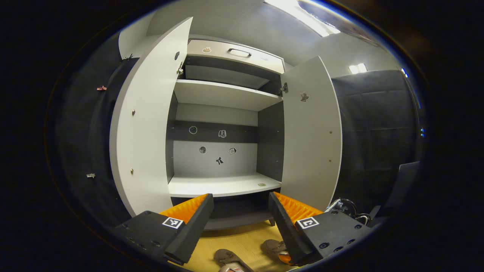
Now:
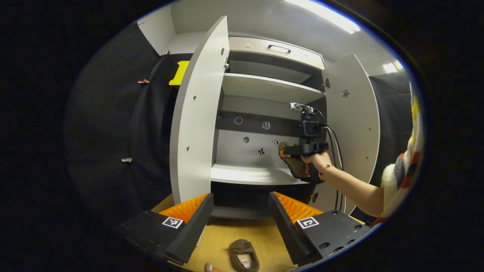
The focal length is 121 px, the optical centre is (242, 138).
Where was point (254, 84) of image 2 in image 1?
[208, 90]
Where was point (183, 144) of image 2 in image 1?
[130, 169]
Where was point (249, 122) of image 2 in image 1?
[204, 130]
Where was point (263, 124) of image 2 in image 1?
[219, 132]
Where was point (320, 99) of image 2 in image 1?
[277, 104]
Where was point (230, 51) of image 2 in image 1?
[188, 55]
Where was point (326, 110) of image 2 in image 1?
[284, 115]
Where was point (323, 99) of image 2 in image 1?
[280, 104]
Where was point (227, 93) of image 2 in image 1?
[181, 101]
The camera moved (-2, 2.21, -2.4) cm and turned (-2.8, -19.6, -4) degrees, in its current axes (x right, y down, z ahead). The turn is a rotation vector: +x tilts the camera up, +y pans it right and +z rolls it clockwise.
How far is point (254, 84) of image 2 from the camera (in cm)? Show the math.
Match in image 1: (208, 90)
Lens distortion: too large to triangulate
Estimated depth ≈ 51.9 cm
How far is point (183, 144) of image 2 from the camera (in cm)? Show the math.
Match in image 1: (130, 169)
Lens distortion: too large to triangulate
Estimated depth ≈ 18.7 cm
